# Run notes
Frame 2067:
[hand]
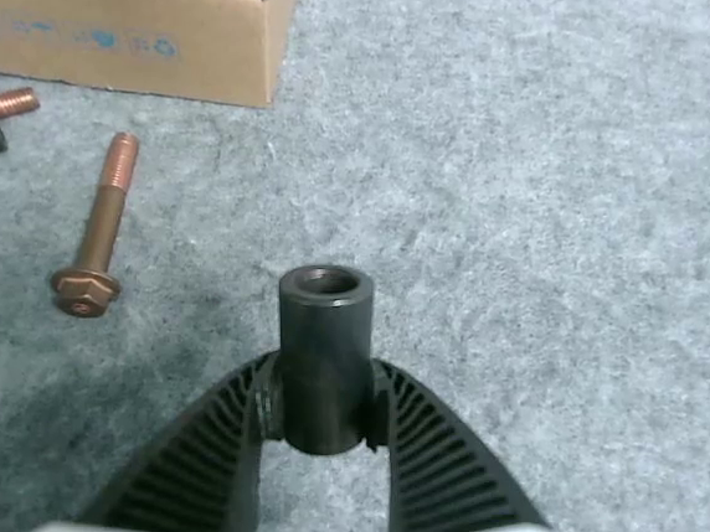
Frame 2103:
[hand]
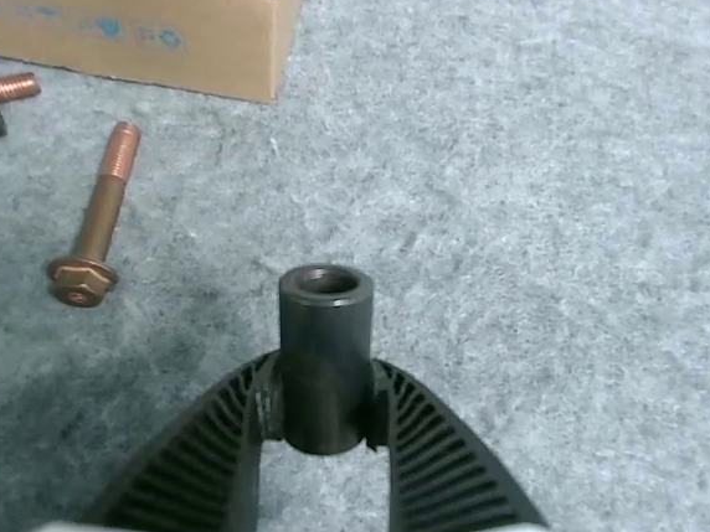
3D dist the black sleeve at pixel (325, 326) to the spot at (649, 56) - 10 inches
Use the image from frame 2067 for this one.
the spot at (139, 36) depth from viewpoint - 8 inches
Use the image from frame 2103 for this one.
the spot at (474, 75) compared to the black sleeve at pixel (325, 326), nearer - The black sleeve at pixel (325, 326)
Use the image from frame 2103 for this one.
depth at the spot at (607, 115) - 10 inches
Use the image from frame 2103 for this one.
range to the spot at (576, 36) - 11 inches
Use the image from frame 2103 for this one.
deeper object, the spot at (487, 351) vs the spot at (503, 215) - The spot at (503, 215)
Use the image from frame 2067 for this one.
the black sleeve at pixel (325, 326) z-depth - 4 inches
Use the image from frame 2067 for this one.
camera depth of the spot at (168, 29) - 8 inches
